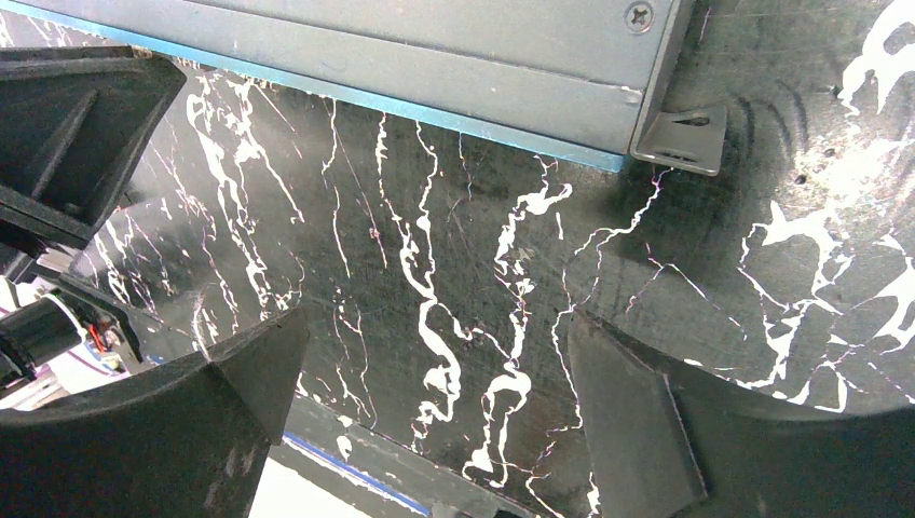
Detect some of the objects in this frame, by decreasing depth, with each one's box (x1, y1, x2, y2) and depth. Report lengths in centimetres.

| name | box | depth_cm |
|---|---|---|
| black plastic part | [0, 47, 186, 257] | 17.3 |
| black plastic part | [0, 220, 44, 283] | 16.6 |
| gray metal box | [0, 0, 692, 171] | 11.1 |

